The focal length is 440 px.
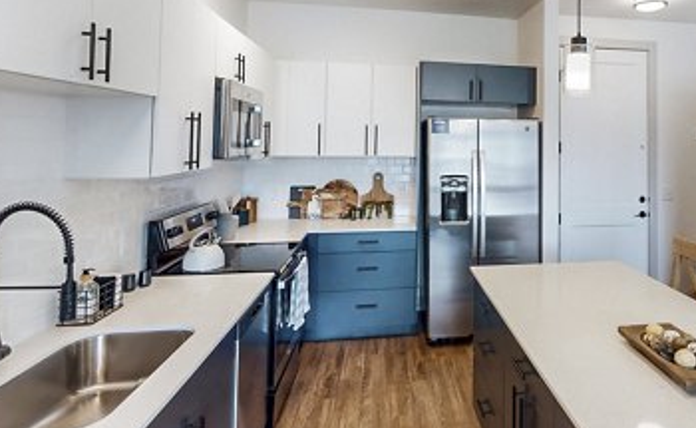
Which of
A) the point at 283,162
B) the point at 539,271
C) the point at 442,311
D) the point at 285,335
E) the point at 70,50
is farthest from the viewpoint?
the point at 283,162

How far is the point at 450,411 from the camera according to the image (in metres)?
2.47

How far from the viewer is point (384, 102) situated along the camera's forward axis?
3566 millimetres

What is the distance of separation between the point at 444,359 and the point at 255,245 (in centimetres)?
155

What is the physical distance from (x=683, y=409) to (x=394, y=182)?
309 cm

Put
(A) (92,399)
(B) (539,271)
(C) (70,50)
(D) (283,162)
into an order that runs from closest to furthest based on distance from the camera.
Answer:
(C) (70,50), (A) (92,399), (B) (539,271), (D) (283,162)

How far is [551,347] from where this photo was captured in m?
1.28

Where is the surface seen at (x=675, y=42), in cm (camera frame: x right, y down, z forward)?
(301, -157, 346)

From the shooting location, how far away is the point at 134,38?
1672 mm

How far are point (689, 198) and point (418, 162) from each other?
254 centimetres

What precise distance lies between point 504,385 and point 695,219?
3.26 metres

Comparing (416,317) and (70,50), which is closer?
(70,50)

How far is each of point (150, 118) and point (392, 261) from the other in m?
2.06

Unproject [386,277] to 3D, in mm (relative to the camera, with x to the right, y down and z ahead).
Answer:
(343, 495, 3424)

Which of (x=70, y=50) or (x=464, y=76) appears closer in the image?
(x=70, y=50)

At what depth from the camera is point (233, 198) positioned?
3.77 meters

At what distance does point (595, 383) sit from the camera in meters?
1.06

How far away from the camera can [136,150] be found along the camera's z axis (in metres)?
1.87

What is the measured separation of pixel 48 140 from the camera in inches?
70.0

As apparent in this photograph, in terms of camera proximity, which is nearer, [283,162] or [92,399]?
[92,399]

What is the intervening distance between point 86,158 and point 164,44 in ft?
1.74

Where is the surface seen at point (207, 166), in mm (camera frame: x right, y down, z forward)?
(-673, -248, 2368)

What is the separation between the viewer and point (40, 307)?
1.76m
